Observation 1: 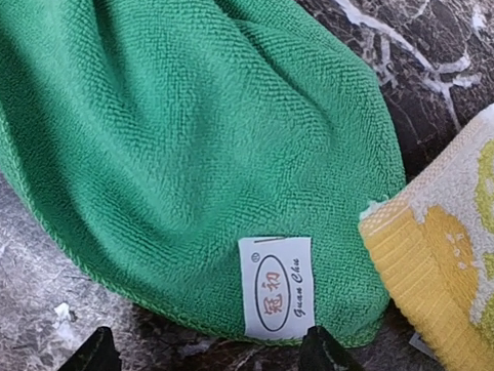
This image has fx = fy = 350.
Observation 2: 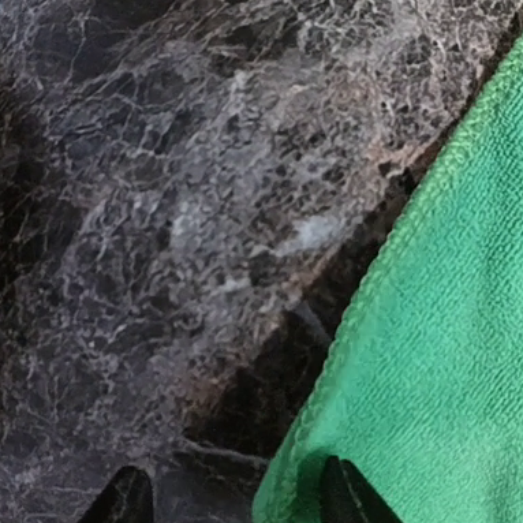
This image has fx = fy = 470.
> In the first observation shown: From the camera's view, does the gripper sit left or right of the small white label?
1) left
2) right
1) left
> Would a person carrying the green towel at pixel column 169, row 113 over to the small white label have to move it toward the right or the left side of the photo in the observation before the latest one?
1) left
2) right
2) right
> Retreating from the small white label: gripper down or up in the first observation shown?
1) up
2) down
2) down
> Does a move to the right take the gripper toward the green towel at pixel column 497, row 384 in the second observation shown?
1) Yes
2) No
1) Yes
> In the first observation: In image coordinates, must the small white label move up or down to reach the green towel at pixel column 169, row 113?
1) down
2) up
2) up
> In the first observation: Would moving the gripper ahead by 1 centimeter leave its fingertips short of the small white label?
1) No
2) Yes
2) Yes
